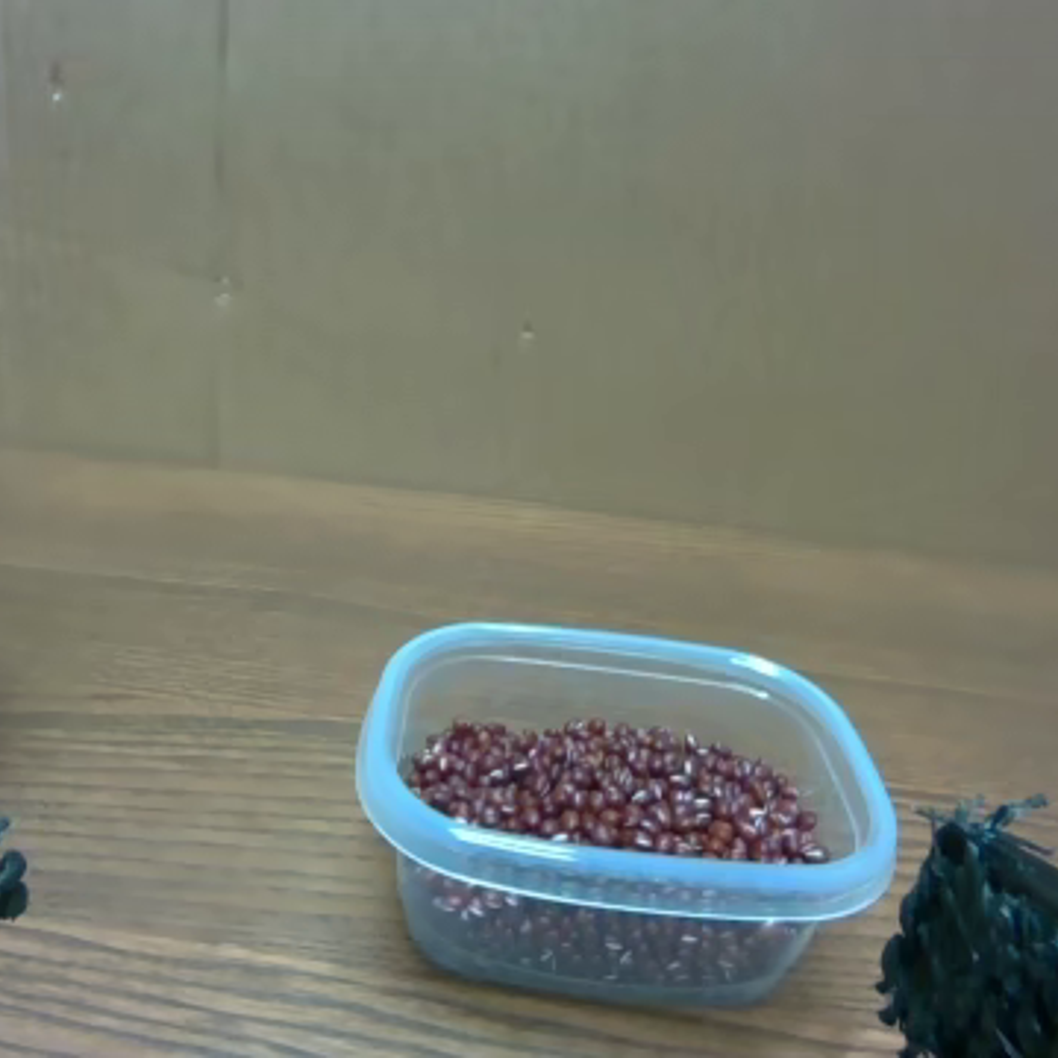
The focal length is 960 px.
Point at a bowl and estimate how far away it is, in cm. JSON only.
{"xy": [633, 927], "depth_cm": 25.9}
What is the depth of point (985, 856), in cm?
8.5
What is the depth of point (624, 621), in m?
0.502
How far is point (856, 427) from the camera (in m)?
0.592
